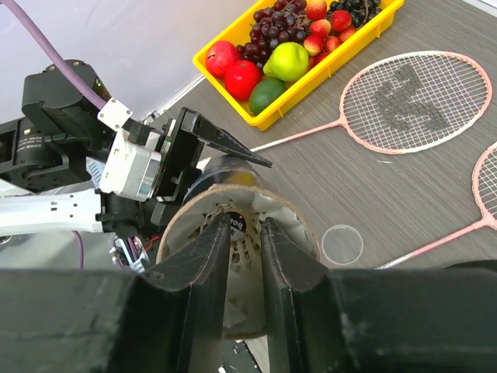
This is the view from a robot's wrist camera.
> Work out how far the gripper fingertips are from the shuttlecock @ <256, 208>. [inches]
0.4 in
